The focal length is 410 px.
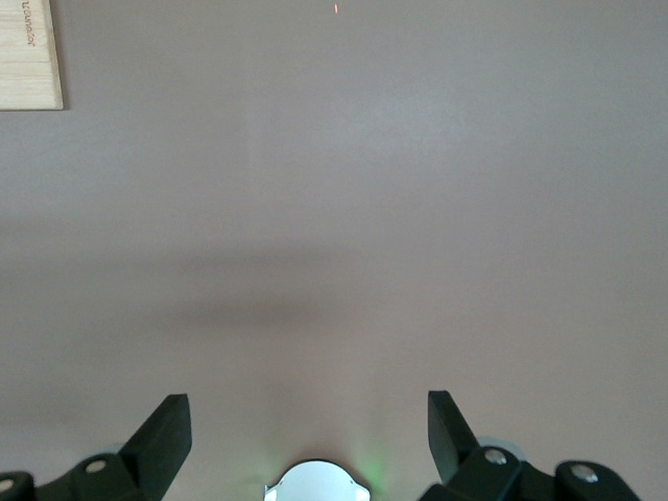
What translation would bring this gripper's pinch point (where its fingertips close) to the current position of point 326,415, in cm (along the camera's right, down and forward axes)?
(-0.7, 22.6, 53.9)

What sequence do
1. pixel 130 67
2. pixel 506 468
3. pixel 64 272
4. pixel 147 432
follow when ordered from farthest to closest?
1. pixel 64 272
2. pixel 130 67
3. pixel 147 432
4. pixel 506 468

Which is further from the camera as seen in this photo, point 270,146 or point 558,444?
point 558,444

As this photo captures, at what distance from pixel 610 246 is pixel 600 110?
212 mm

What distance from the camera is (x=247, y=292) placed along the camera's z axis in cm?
66.1

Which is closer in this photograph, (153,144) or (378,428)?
(153,144)

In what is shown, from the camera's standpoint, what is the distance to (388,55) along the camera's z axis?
0.588m

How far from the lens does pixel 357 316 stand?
0.667 metres

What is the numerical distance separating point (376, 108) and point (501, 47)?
0.200 m

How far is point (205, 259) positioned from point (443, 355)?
0.424 m

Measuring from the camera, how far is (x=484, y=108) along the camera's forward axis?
60.0 centimetres

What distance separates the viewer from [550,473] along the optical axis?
0.686 m

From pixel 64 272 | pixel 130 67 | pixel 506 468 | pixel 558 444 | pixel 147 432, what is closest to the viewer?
pixel 506 468

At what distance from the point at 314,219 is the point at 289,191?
5.8 cm

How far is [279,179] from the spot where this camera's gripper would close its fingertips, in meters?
0.498

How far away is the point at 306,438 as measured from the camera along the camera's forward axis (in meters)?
0.712

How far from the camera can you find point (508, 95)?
59.6 centimetres

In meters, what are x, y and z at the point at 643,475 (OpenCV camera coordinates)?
(0.548, 0.399, 0.717)

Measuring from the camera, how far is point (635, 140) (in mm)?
607

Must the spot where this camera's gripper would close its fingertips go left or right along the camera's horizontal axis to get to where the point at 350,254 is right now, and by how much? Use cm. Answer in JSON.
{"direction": "right", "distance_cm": 3.2}

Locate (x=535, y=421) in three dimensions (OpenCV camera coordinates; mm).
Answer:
(348, 295, 699)

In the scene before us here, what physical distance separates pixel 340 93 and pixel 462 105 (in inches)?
7.21

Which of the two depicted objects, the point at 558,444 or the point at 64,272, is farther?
the point at 558,444

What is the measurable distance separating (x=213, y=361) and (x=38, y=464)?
0.392 metres

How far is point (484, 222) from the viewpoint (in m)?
0.634

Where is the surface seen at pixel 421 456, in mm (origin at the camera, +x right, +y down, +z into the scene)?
(151, 365, 716)

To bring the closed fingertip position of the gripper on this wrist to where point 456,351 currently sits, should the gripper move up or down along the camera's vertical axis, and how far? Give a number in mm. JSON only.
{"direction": "down", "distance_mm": 106}
